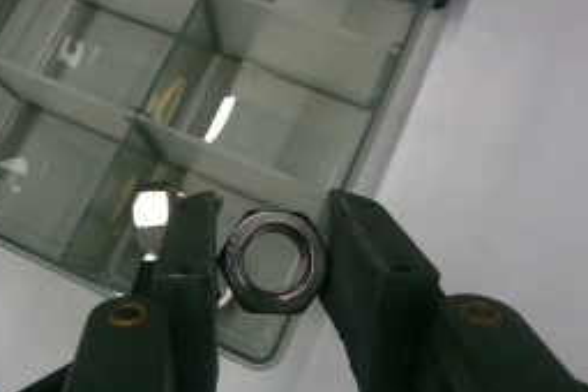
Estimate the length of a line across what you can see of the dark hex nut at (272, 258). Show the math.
Real size ≈ 1.8 cm
Edge pixels: (272, 210), (272, 312)
Apparent size = 312 - 210 = 102 px
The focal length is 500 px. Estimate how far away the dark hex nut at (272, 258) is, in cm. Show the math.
Distance = focal length · real size / apparent size = 500 · 1.8 / 102 = 8.8 cm
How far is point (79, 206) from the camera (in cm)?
18.5
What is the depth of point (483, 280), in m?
0.169
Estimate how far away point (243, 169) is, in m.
0.151
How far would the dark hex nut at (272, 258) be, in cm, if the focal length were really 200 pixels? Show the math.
Distance = focal length · real size / apparent size = 200 · 1.8 / 102 = 3.5 cm
